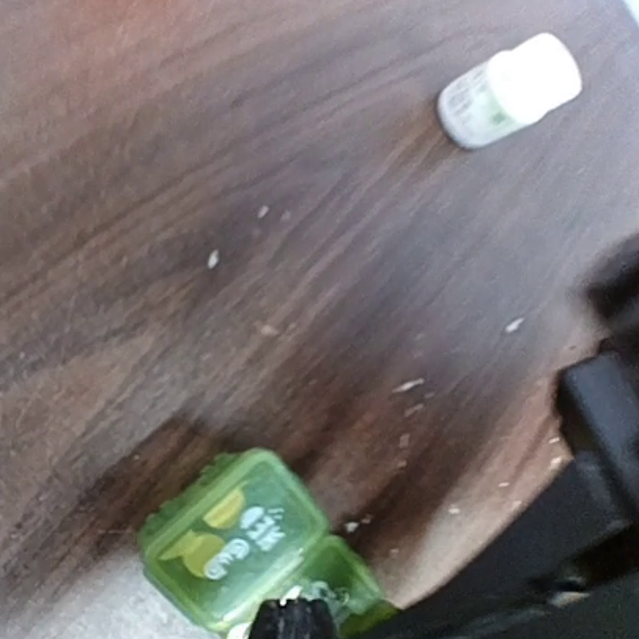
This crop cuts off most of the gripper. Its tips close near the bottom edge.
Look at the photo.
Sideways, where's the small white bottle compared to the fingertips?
Right: 0.07 meters

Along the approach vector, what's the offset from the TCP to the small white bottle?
0.13 meters

